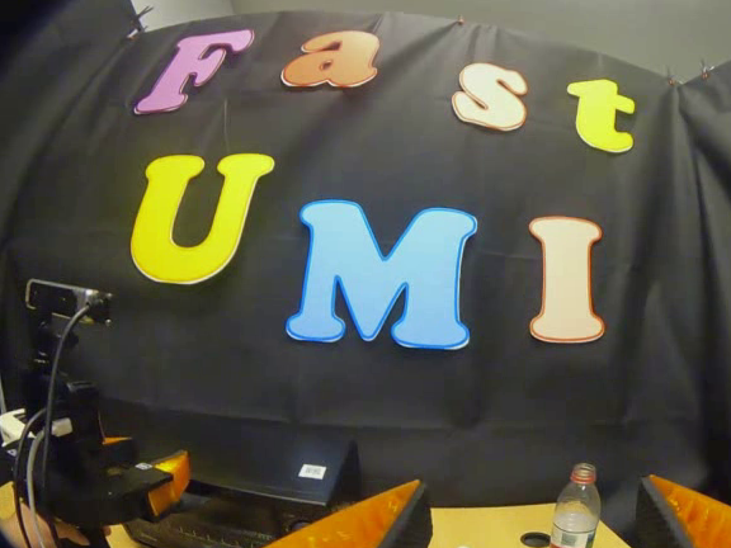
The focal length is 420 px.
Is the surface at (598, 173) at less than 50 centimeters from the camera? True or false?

false

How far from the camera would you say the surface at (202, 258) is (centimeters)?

about 78.0 centimeters

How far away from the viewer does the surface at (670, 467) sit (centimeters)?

about 57.7 centimeters

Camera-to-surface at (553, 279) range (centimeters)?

about 74.0 centimeters

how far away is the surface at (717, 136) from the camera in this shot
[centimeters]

about 69.7 centimeters

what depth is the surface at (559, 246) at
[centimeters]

about 75.7 centimeters

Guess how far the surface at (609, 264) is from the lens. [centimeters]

about 74.5 centimeters

